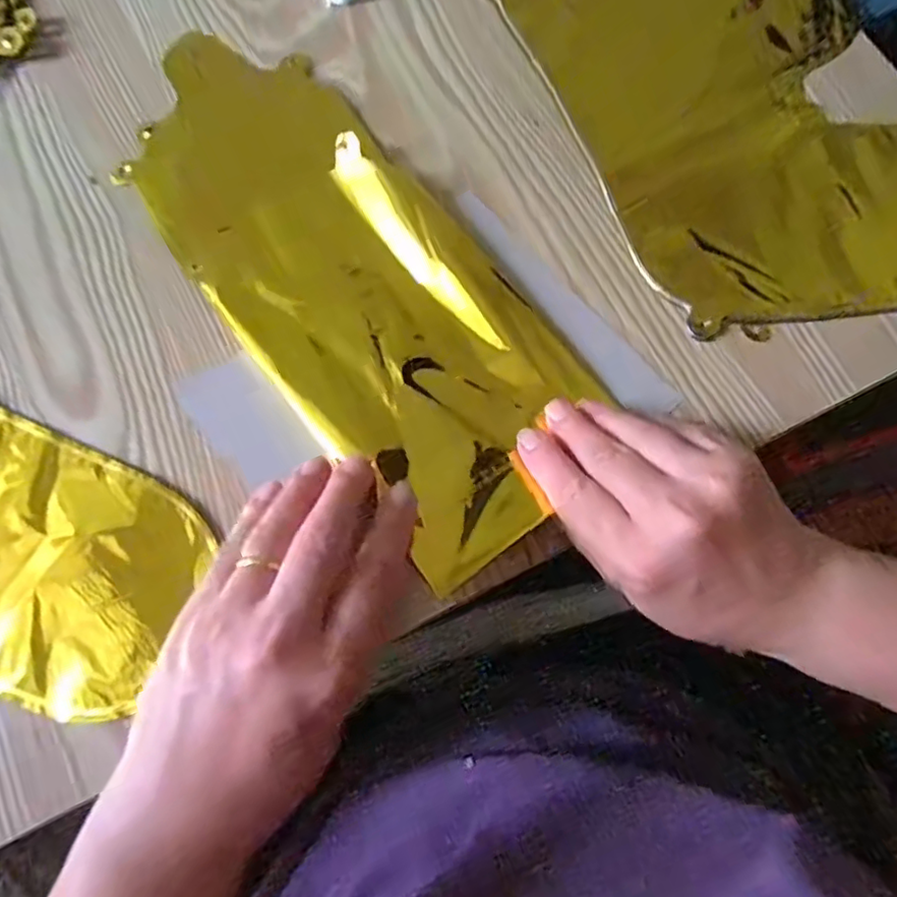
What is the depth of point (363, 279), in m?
0.312
